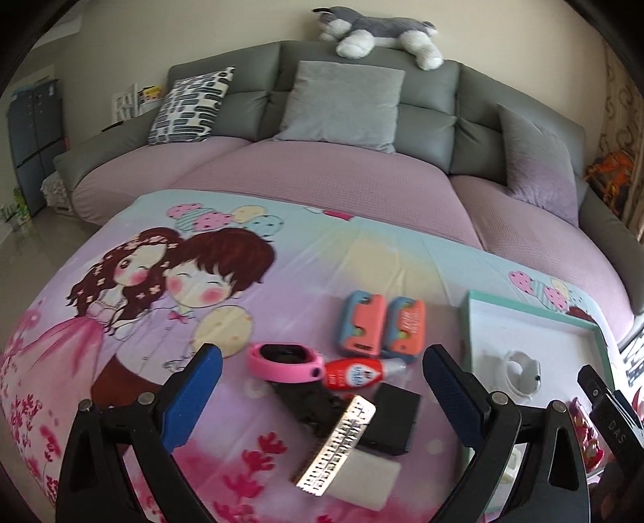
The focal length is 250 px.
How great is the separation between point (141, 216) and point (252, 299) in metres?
0.316

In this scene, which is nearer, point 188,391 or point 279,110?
point 188,391

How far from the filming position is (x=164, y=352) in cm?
20.2

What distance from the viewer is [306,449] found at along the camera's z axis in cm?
15.7

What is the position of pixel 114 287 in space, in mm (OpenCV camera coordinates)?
(-279, 14, 247)

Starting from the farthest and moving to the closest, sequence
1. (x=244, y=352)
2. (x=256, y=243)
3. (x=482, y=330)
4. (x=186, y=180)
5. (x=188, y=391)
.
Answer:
(x=186, y=180) → (x=256, y=243) → (x=482, y=330) → (x=244, y=352) → (x=188, y=391)

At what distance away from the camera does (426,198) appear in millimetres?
496

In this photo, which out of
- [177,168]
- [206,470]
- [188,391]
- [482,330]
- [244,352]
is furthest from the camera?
[177,168]

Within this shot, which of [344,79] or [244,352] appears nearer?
[244,352]

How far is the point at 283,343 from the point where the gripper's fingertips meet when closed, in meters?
0.090

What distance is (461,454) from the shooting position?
136mm

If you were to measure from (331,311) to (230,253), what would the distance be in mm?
153

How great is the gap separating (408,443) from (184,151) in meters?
0.995

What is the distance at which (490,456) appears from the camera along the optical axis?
4.0 cm

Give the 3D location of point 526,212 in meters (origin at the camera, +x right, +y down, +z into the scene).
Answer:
(0.609, -0.193, 0.525)

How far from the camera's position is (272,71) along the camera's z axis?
823mm

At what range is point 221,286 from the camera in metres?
0.267

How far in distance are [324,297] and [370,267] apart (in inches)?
3.07

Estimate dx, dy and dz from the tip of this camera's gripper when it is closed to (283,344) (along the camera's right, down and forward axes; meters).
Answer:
(-0.033, 0.024, 0.081)

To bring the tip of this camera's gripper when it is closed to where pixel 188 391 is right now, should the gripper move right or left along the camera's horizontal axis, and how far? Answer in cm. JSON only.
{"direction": "left", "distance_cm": 4.8}

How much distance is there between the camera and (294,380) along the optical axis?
17.3cm

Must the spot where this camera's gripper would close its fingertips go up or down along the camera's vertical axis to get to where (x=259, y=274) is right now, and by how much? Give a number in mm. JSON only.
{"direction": "up", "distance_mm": 38}

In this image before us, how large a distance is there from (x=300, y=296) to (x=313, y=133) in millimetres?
656

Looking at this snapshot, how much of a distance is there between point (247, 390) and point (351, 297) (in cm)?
13.5

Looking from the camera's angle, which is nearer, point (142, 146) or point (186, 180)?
point (186, 180)

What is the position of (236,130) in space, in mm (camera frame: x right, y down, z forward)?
(-365, -636, 895)

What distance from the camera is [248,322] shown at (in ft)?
0.783
